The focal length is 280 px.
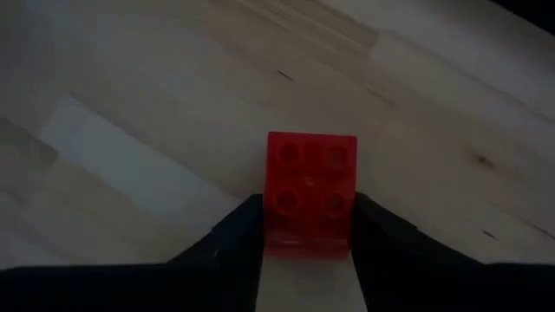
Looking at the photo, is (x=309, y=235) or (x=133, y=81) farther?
(x=133, y=81)

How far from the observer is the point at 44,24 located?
120 mm

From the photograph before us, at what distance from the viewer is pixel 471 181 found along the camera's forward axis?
0.367ft

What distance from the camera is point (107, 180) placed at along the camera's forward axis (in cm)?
11.5

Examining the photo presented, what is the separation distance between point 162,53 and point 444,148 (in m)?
0.123

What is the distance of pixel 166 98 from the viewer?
11.7 cm

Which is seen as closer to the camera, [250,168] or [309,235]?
[309,235]

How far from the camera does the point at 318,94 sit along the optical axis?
116 millimetres

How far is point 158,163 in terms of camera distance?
0.115 m

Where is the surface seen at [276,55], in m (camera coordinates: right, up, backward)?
(-0.002, 0.043, -0.117)

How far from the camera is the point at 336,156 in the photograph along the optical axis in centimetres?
9.2

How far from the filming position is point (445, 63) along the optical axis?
11.6 centimetres

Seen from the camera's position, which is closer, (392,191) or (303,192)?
(303,192)

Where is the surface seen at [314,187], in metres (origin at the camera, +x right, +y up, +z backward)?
(0.011, -0.010, -0.091)

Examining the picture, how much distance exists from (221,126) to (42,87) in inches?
3.12

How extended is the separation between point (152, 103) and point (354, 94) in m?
0.084

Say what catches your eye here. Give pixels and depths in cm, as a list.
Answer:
- small red studded block (311,185): 9.1 cm
